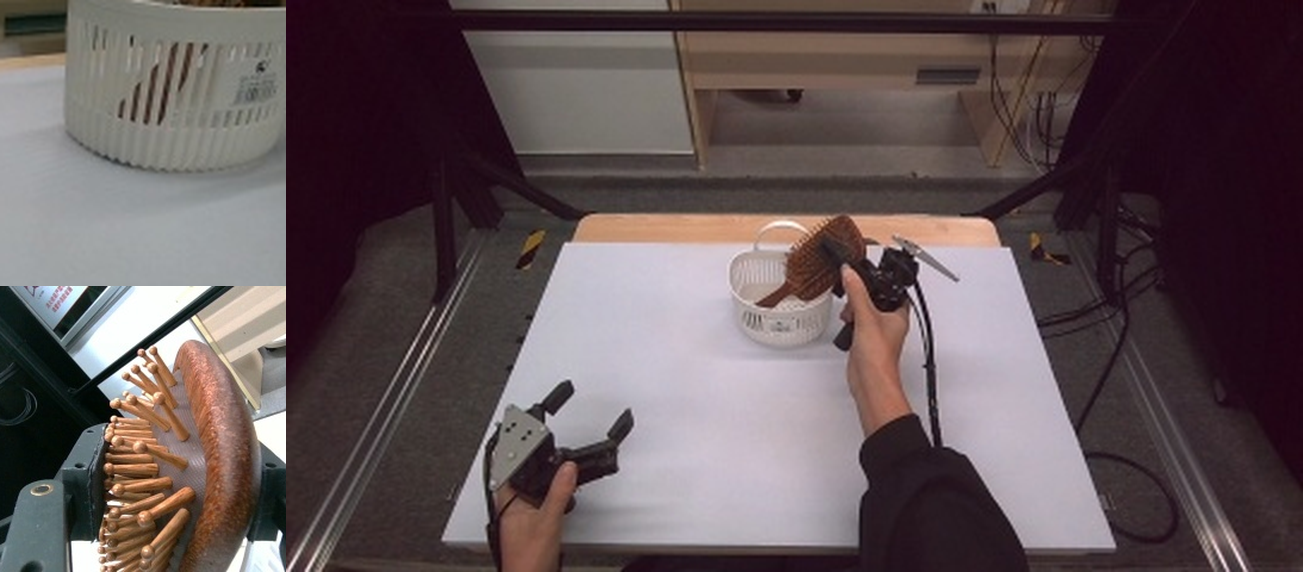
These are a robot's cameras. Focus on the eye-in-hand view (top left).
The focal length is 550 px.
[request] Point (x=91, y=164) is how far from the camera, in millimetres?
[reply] It's about 345 mm away.
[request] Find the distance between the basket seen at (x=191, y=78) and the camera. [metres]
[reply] Maybe 0.320 m.
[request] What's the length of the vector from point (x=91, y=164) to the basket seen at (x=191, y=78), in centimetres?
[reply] About 7.9 cm apart.
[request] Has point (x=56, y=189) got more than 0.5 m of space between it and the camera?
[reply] nope
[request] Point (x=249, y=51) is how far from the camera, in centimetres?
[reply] It's 32.3 cm away.
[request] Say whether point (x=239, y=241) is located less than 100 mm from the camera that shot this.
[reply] nope
